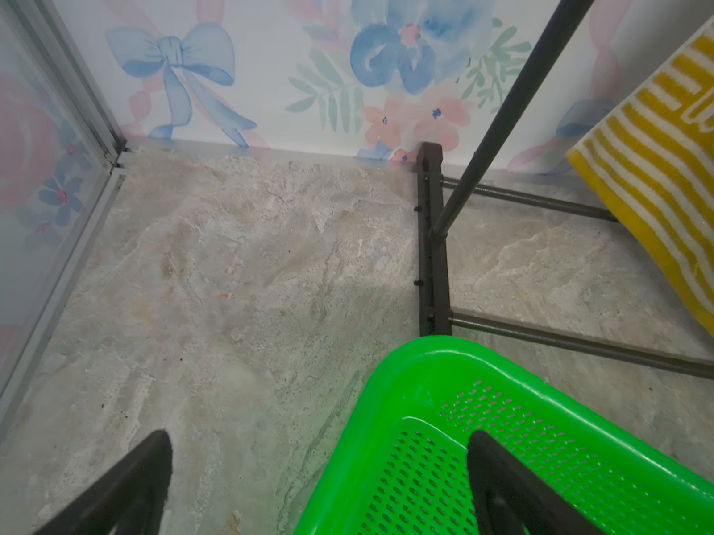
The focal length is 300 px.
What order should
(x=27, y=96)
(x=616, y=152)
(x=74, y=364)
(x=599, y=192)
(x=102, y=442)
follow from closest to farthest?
(x=102, y=442), (x=74, y=364), (x=27, y=96), (x=616, y=152), (x=599, y=192)

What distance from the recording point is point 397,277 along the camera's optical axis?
34.6cm

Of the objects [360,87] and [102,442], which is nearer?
[102,442]

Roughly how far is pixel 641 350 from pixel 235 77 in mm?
543

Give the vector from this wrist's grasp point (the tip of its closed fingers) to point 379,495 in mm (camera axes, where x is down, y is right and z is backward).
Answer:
(118, 27, -144)

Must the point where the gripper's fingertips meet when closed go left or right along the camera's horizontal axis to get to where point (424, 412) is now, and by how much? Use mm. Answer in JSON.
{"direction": "right", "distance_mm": 66}

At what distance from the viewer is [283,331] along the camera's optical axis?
0.294 m

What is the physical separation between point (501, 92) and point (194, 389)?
47.0cm

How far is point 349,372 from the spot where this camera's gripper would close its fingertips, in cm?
19.8

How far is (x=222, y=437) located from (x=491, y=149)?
31.8 cm

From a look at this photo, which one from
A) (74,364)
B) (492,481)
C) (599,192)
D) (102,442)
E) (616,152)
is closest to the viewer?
(492,481)

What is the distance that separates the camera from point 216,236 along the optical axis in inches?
13.06

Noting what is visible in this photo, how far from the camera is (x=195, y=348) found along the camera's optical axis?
27.1 cm

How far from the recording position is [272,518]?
224 millimetres

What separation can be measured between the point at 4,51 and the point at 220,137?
21.3cm

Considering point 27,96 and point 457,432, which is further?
point 27,96

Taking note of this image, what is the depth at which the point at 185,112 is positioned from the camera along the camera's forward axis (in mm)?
383

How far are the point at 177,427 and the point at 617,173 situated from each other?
533mm

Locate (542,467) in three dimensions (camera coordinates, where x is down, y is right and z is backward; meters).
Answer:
(0.137, 0.133, -0.233)

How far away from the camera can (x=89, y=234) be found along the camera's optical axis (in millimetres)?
313

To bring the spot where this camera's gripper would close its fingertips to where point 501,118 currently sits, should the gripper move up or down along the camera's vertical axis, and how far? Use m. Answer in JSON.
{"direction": "up", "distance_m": 0.157}

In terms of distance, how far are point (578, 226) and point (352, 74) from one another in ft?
1.145

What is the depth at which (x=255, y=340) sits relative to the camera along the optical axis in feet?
0.934

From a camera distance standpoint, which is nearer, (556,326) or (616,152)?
(556,326)

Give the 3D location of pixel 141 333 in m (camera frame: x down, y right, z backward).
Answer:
(0.060, -0.210, -0.269)

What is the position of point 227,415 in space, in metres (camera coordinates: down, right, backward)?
(0.122, -0.114, -0.251)

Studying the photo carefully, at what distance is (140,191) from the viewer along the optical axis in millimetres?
346
